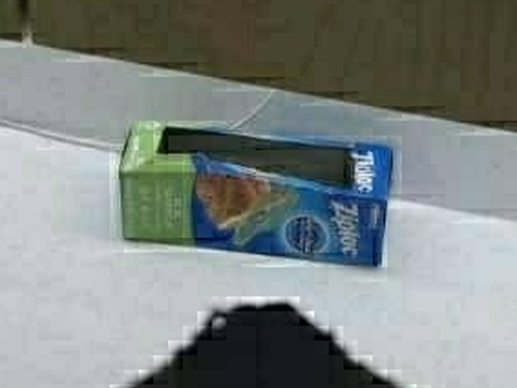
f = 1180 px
> Any idea how wide the Ziploc box is in cm?
7.5 cm.
> The Ziploc box — depth in cm?
74.4 cm.
> What is the longest dimension of the Ziploc box in cm?
16.8 cm.
